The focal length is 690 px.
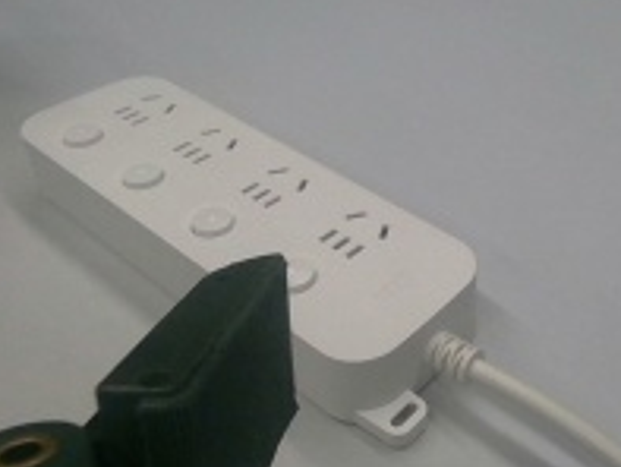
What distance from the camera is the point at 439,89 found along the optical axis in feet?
1.254

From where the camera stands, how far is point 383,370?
20.5 cm

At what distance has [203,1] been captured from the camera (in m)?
0.487

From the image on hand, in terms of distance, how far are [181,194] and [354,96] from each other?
14.7 centimetres

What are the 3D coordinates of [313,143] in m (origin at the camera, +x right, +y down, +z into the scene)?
(0.003, -0.045, 0.349)

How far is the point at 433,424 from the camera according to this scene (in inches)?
8.58

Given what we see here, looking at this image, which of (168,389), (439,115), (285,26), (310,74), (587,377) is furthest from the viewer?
(285,26)

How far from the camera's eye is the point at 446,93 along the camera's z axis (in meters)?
0.380

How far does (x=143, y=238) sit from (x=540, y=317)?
150 millimetres

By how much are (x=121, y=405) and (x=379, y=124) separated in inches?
11.95

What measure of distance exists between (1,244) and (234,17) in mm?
231

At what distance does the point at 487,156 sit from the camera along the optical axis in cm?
33.2

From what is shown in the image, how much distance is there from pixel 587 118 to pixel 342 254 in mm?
191

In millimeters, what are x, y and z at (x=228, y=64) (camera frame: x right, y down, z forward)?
(-45, -98, 417)

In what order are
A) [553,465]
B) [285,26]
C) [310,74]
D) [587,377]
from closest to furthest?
[553,465]
[587,377]
[310,74]
[285,26]

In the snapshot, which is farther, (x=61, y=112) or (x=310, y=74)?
(x=310, y=74)

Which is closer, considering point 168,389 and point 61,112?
point 168,389

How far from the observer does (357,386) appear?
20.7 centimetres

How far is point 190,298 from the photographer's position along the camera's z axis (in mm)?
89

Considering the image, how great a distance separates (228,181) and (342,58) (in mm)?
172

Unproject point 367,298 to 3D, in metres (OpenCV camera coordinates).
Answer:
(0.019, 0.021, 0.220)

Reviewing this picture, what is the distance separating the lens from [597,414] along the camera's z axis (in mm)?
214

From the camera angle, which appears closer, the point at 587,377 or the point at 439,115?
the point at 587,377
